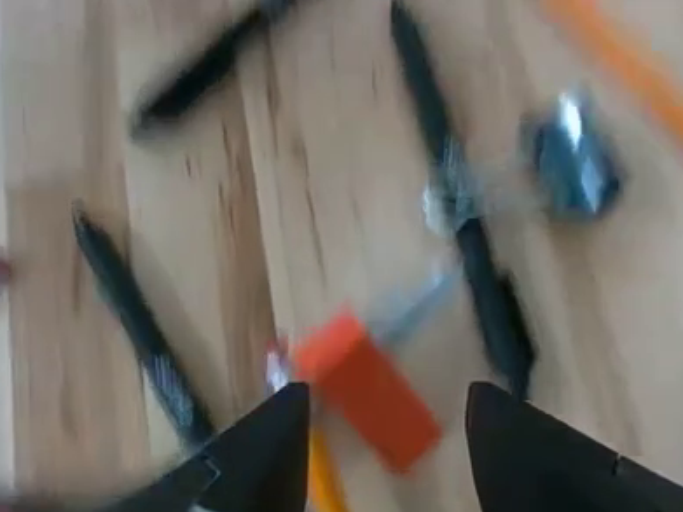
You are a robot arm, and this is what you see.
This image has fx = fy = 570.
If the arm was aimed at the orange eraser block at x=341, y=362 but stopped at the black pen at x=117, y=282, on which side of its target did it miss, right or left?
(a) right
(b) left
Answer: (b)
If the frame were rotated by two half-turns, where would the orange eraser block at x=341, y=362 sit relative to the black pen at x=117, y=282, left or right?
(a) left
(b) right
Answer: (b)
